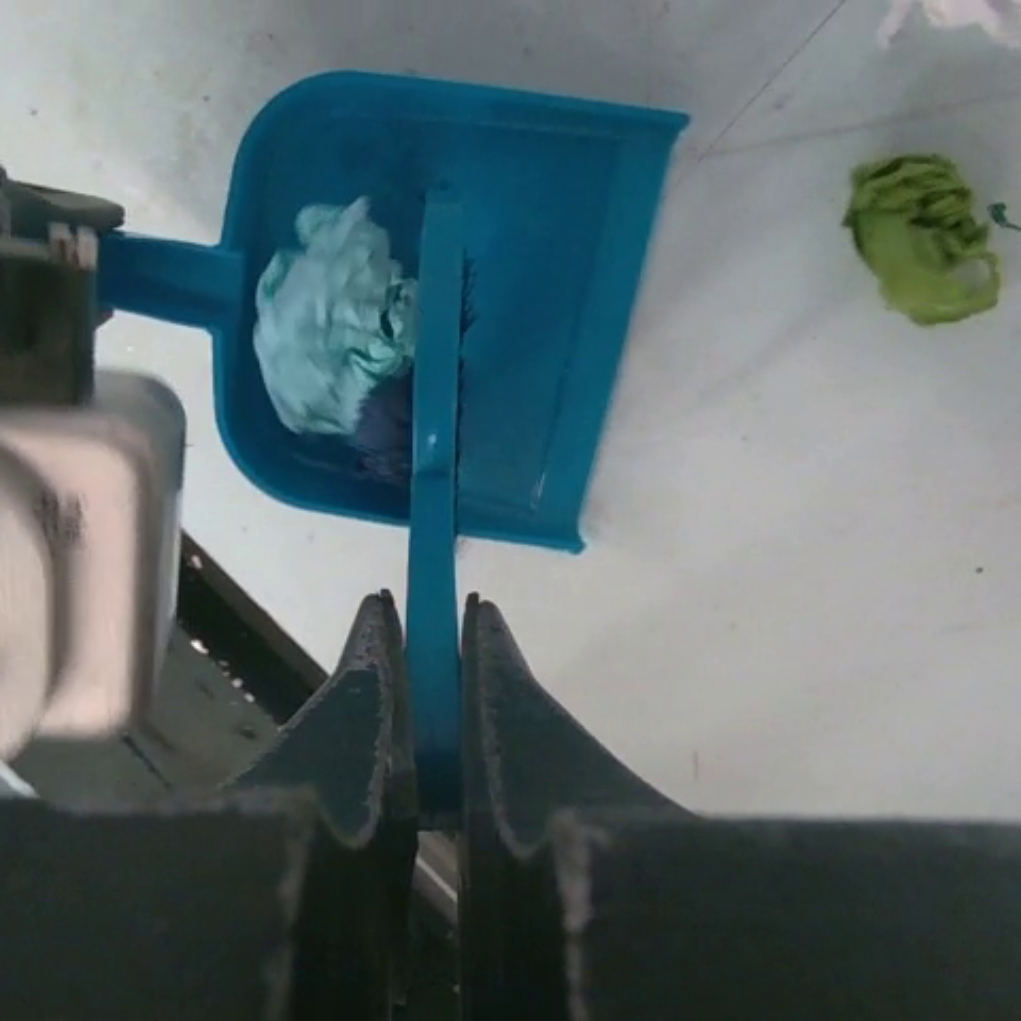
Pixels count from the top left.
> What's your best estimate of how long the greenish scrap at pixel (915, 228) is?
1.8 inches
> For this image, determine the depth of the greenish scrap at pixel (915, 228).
9.0 inches
